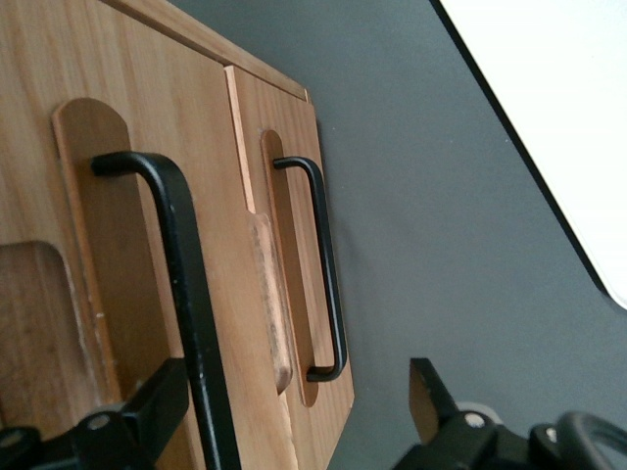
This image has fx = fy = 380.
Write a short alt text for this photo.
A tilted close-up of a wooden cabinet with black handles against a grey background, with gripper parts along the bottom edge.
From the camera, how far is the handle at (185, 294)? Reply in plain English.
I'd estimate 0.128 metres.
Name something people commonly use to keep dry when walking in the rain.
An umbrella
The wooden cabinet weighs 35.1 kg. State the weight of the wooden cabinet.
The wooden cabinet weighs 35.1 kg.
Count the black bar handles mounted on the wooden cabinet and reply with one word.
Two
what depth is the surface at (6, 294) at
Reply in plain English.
About 0.107 metres.
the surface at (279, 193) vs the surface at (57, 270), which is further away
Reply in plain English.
The surface at (279, 193) is the farther one.
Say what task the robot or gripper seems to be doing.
It seems to be approaching a wooden cabinet, perhaps to open it by a handle.
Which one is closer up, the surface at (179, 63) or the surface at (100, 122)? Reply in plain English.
The surface at (100, 122) is closer.
